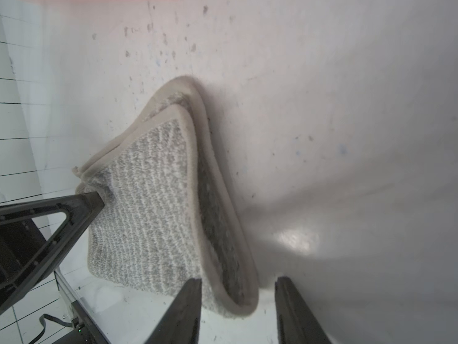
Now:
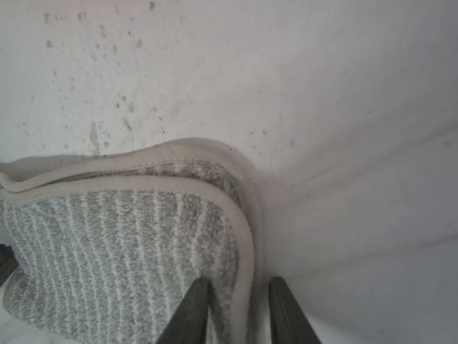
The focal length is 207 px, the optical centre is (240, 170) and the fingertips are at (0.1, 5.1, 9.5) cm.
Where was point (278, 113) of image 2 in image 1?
[327, 117]
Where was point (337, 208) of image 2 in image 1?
[395, 233]
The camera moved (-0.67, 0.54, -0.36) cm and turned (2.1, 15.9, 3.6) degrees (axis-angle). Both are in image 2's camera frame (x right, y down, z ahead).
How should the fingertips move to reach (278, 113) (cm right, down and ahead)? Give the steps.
In image 1: (327, 117)
Lens distortion: small
With the camera's turn undone = (327, 117) rotated by (-2.1, -15.9, -3.6) degrees = (262, 125)
Shift in x = 262 - 278 = -16 px
Pixels from centre = 262 - 240 = 22 px
Depth = (focal length * move right - pixels from centre * move ahead) / shift = (207 * (-0.67) - 22 * (-0.36)) / (-16) = (-138.69 - (-7.92)) / (-16) = -130.77 / (-16) = 8.2 cm
Right of the camera ≈ 1.5 cm
Down from the camera ≈ -2.1 cm
From the fingertips = (right, down, depth) - fingertips = (1.5, -2.1, 8.2) - (0.1, 5.1, 9.5) = (1.4, -7.2, -1.3) cm
If I closed now, would that point be between the fingertips? no
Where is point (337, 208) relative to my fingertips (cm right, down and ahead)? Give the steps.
In image 1: (395, 233)
Lens distortion: small
With the camera's turn undone = (395, 233) rotated by (-2.1, -15.9, -3.6) degrees = (323, 225)
Shift in y = 225 - 208 = 17 px
Pixels from centre = 225 - 170 = 55 px
Depth = (focal length * move down - pixels from centre * move ahead) / shift = (207 * 0.54 - 55 * (-0.36)) / 17 = (111.78 - (-19.8)) / 17 = 131.58 / 17 = 7.7 cm
Right of the camera = (x - centre x) * depth / focal length = (337 - 240) * 7.7 / 207 = 3.6 cm
Down from the camera = (y - centre y) * depth / focal length = (208 - 170) * 7.7 / 207 = 1.4 cm
From the fingertips = (right, down, depth) - fingertips = (3.6, 1.4, 7.7) - (0.1, 5.1, 9.5) = (3.5, -3.7, -1.8) cm
If I closed now, would that point be between the fingertips? no
